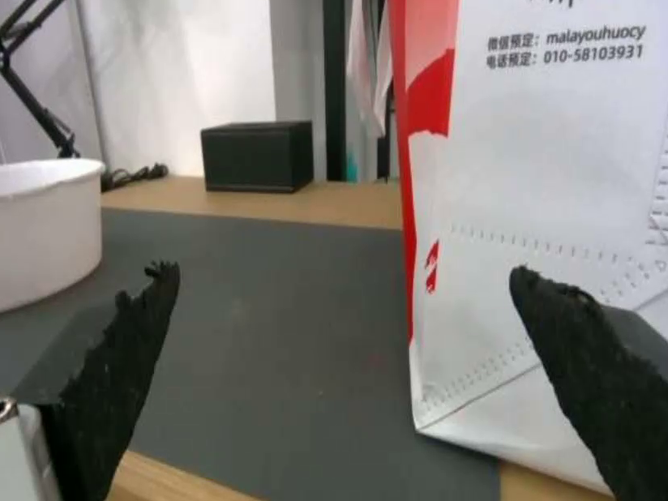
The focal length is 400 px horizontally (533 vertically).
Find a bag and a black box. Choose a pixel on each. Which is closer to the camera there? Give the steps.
Bag: at (549, 96), depth ≈ 17.7 cm
Black box: at (249, 156), depth ≈ 77.9 cm
Depths: 17.7 < 77.9
Closer to the camera: bag
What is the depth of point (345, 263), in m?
0.47
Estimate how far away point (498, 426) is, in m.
0.22
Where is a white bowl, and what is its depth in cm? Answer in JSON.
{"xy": [10, 233], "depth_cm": 37.8}
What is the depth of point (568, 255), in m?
0.18
